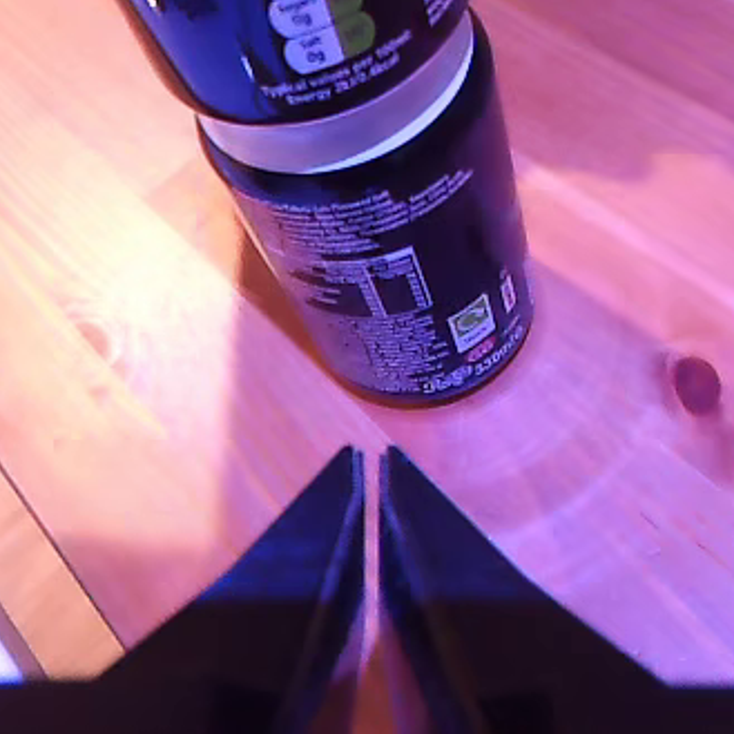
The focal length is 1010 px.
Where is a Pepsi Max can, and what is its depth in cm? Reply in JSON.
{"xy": [380, 215], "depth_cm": 19.9}
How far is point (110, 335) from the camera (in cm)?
31.8
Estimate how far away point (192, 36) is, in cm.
16.0
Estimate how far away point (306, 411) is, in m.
0.285
